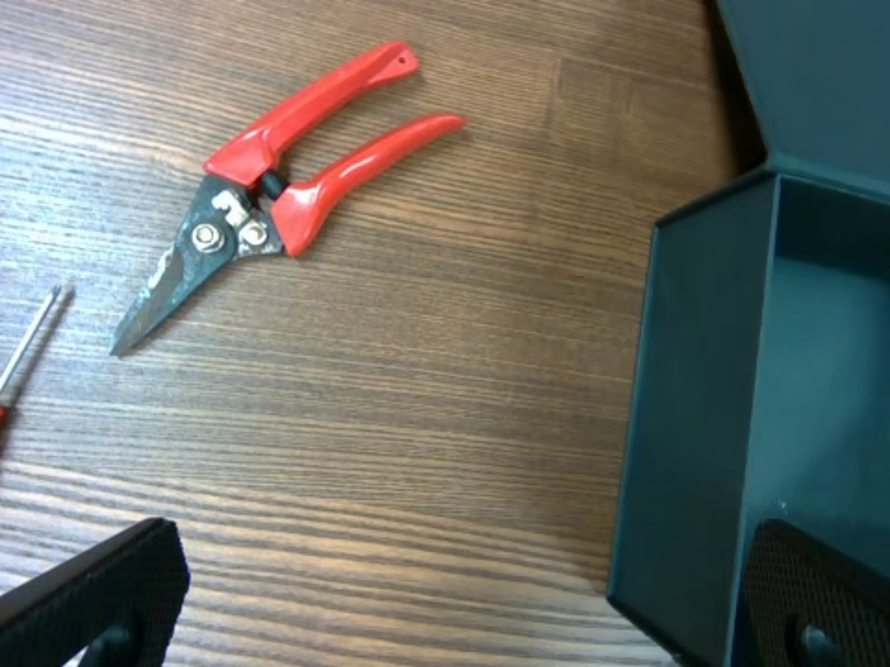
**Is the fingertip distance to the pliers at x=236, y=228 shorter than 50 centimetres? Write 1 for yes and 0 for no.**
1

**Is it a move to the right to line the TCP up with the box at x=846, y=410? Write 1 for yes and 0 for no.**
1

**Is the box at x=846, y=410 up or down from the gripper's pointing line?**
down

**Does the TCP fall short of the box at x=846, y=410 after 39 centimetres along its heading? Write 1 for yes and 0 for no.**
0

